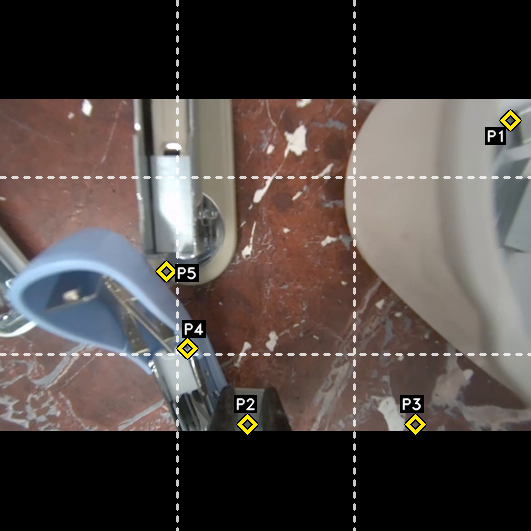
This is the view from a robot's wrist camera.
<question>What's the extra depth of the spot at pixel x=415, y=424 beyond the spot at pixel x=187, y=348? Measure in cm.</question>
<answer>3.8 centimetres</answer>
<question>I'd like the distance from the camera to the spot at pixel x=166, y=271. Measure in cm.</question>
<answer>9.4 centimetres</answer>
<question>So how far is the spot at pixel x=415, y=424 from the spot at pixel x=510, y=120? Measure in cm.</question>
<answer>13.3 centimetres</answer>
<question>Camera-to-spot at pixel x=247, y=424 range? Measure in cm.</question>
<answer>8.7 centimetres</answer>
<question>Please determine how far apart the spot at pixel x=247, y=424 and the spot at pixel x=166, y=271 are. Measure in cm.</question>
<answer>6.3 centimetres</answer>
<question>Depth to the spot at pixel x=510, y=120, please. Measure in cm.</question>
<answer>10.2 centimetres</answer>
